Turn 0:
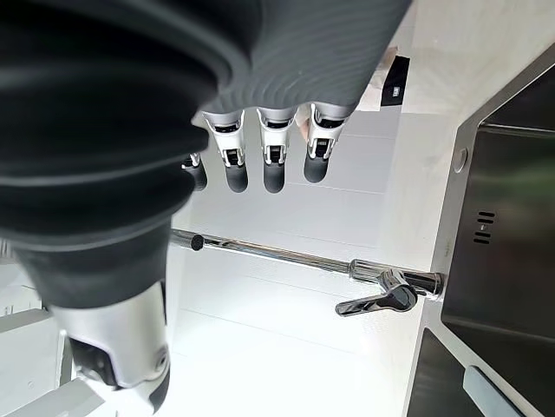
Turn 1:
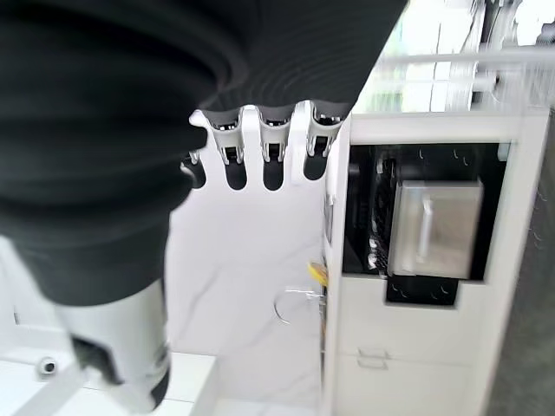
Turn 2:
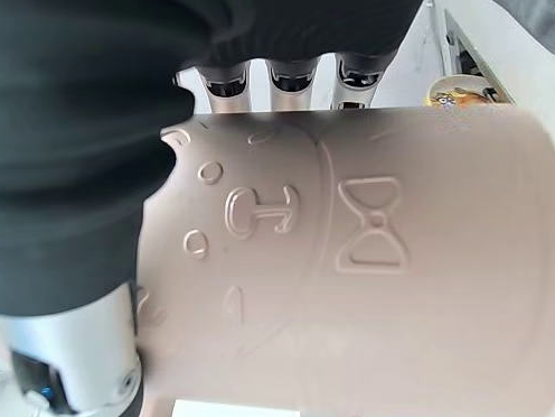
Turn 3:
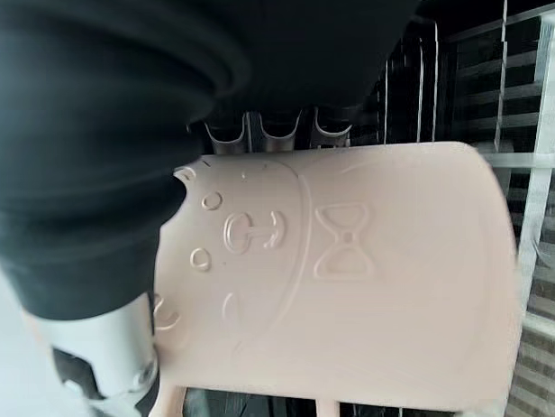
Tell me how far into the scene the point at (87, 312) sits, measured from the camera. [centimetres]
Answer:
From the viewpoint of this photo, the point at (87, 312) is 5.9 cm away.
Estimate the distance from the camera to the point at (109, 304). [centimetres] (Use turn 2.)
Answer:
Along the camera's viewing axis, the point at (109, 304) is 6.6 cm out.
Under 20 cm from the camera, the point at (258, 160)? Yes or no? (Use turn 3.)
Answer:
Yes.
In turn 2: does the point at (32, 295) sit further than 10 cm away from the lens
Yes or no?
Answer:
No.
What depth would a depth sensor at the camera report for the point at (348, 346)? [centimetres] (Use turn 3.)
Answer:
The point at (348, 346) is at a depth of 7.8 cm.
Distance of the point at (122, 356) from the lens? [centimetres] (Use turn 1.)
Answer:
The point at (122, 356) lies at roughly 6.0 cm from the camera.
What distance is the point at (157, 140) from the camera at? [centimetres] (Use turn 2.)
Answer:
The distance from the camera to the point at (157, 140) is 6.0 cm.
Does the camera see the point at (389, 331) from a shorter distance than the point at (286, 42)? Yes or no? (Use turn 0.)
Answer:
No.
